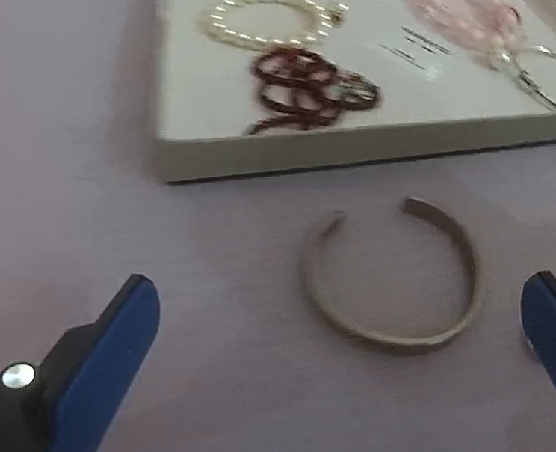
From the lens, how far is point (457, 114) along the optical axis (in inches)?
8.55

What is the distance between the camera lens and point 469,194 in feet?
0.624

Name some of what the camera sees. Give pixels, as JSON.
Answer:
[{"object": "dark red bead string", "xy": [300, 90]}, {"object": "silver cuff bangle", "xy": [389, 273]}, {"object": "pink bead bracelet", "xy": [460, 15]}, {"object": "pearl bracelet", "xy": [270, 19]}]

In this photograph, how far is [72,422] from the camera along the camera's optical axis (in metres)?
0.073

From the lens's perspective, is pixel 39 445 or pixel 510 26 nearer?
pixel 39 445

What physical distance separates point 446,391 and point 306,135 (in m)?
0.107

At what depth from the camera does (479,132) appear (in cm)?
18.7

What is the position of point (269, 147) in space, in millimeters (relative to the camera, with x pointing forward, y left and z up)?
(174, 3, 30)

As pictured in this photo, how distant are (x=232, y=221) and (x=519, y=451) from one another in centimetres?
13.7

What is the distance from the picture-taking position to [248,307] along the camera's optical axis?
0.160m

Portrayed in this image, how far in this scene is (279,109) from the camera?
0.675ft

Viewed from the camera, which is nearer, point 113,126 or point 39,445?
point 39,445

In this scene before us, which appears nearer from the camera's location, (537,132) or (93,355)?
(93,355)

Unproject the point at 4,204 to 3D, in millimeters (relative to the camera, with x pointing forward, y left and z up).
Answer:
(179, 123, 5)

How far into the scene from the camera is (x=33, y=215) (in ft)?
0.579

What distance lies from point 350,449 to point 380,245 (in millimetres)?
79

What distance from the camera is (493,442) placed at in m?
0.132

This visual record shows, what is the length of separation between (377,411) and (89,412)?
0.310 ft
